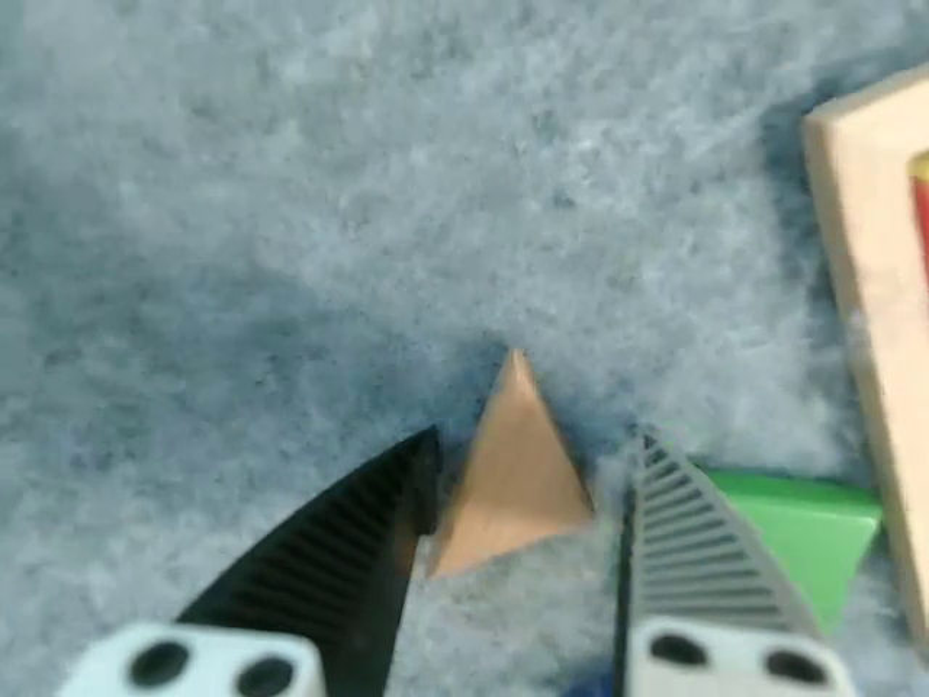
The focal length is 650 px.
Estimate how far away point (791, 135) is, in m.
0.095
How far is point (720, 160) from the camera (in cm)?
9.7
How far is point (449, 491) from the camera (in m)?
0.122
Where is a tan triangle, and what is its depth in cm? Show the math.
Location: (520, 494)
Opposite edges: (468, 460), (591, 507)
Size in pixels = sqrt((591 - 468)^2 + (507 - 460)^2) = 132 px
Actual size ≈ 2.3 cm
Depth = focal length * actual size / size in pixels = 650 * 2.3 / 132 = 11.3 cm
